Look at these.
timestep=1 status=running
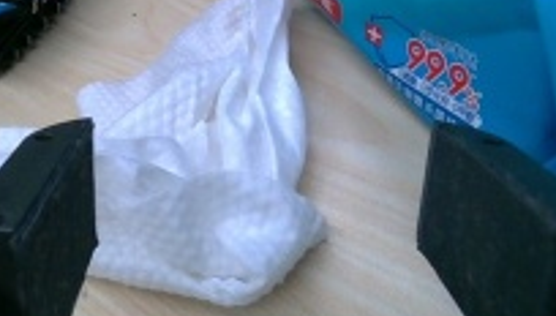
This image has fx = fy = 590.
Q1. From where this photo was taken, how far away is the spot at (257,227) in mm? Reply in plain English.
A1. The distance from the camera to the spot at (257,227) comes out to 147 mm.

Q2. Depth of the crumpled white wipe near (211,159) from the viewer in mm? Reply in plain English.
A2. Along the camera's viewing axis, the crumpled white wipe near (211,159) is 157 mm out.

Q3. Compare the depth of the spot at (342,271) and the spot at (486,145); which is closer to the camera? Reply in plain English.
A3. Of the spot at (342,271) and the spot at (486,145), the lower depth value goes to the spot at (486,145).

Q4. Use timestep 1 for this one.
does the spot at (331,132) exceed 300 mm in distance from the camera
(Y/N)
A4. N

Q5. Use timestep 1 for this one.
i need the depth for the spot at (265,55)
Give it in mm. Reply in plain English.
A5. The distance from the camera to the spot at (265,55) comes out to 178 mm.

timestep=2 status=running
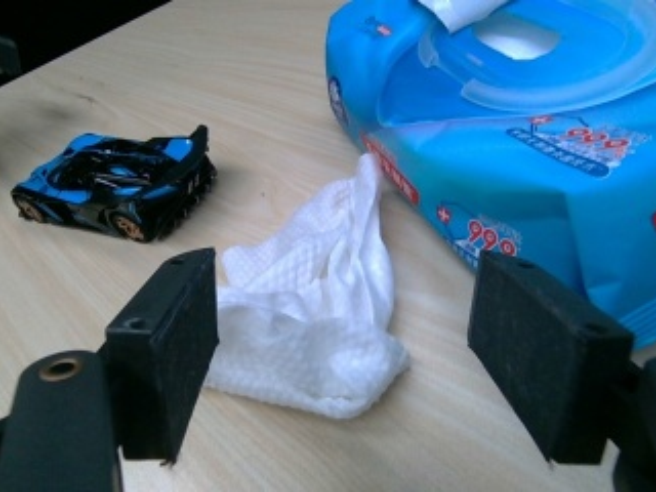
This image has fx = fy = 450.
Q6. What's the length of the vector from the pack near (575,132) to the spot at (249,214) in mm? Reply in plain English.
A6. In the real scene, the pack near (575,132) and the spot at (249,214) are separated by 155 mm, point to point.

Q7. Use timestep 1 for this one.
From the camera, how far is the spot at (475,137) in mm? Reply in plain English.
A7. Looking through the camera, the spot at (475,137) is about 94 mm away.

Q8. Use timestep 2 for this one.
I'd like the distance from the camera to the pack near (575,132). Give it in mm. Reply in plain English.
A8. Relative to the camera, the pack near (575,132) sits at a depth of 145 mm.

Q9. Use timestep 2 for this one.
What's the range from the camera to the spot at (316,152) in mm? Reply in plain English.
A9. The estimated depth of the spot at (316,152) from the camera is 268 mm.

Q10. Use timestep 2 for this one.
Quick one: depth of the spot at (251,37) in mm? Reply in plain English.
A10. The scene depth at the spot at (251,37) is 439 mm.

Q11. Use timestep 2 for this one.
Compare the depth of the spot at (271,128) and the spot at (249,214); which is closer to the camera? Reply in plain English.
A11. Between the spot at (271,128) and the spot at (249,214), the one that comes first in depth is the spot at (249,214).

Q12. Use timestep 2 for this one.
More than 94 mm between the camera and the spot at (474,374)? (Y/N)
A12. Y

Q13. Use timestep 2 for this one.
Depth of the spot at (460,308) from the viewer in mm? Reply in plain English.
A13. The picture puts the spot at (460,308) at a depth of 172 mm.

